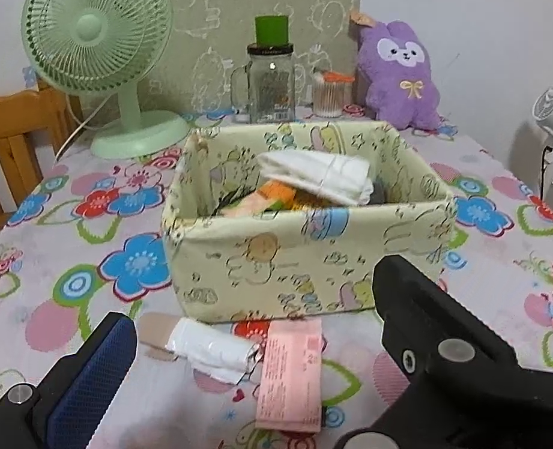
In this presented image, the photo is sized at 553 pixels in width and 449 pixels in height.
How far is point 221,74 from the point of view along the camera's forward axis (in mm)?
660

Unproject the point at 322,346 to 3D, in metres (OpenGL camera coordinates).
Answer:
(0.033, -0.089, -0.259)

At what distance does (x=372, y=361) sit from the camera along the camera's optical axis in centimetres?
24.6

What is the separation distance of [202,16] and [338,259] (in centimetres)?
56.2

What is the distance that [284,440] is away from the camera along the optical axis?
0.658 feet

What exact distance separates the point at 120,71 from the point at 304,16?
0.36m

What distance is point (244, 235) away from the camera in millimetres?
220

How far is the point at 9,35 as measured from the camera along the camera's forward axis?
53.1cm

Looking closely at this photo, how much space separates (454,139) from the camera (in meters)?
0.57

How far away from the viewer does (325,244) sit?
0.23 meters

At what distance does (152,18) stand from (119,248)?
296 mm

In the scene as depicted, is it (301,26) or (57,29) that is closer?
(57,29)

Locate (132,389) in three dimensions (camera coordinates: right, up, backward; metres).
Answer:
(-0.102, -0.117, -0.230)

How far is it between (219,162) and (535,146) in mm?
899

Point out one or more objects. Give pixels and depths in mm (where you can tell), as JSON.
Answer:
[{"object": "glass jar", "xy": [270, 86]}, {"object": "green fan", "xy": [98, 32], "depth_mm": 382}, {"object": "cotton-swab cup", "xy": [333, 95], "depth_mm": 619}]

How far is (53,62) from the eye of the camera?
1.312 ft

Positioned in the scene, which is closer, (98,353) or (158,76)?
(98,353)
